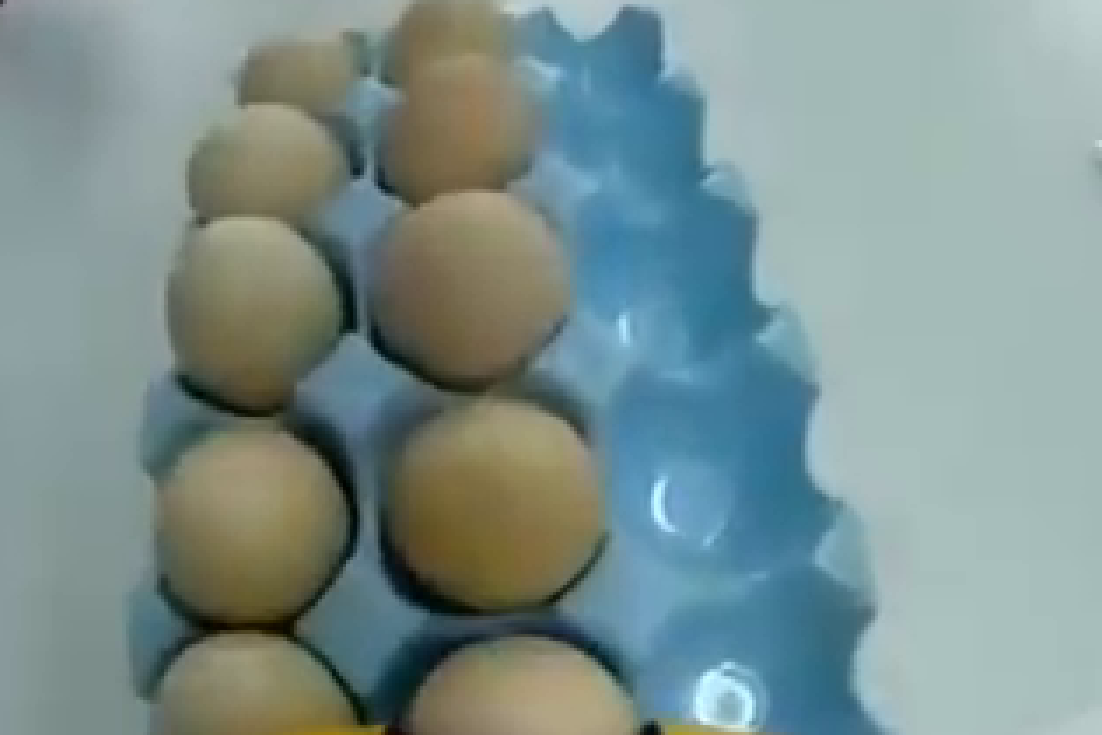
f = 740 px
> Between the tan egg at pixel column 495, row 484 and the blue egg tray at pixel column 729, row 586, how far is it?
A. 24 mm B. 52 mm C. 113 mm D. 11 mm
B
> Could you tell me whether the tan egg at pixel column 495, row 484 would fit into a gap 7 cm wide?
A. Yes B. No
A
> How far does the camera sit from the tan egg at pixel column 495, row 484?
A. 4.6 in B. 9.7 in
A
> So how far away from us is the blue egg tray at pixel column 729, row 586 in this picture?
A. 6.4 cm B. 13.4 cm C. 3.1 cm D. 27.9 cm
B
